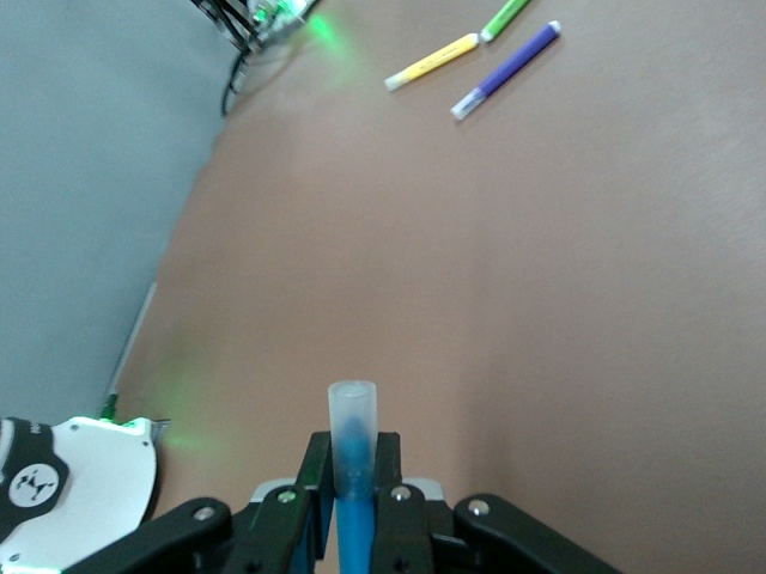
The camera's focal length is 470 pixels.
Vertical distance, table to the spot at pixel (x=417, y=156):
0.0 inches
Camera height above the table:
11.8 inches
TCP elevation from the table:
6.7 inches
